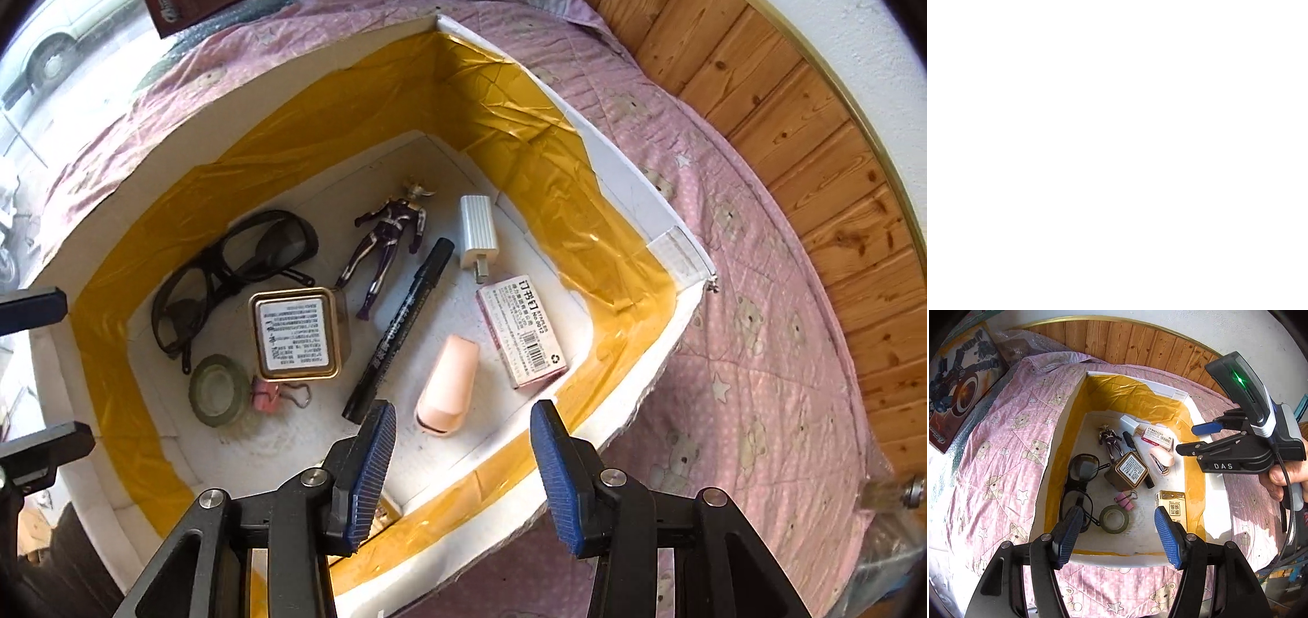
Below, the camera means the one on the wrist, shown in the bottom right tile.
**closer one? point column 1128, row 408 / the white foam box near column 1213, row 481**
white foam box near column 1213, row 481

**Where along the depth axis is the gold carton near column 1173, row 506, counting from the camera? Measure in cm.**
23.6

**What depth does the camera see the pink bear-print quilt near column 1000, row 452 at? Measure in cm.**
25.4

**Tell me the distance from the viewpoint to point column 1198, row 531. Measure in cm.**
19.2

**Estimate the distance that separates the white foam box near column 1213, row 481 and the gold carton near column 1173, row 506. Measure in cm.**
8.5

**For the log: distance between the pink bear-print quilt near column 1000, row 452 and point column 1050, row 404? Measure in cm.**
18.9

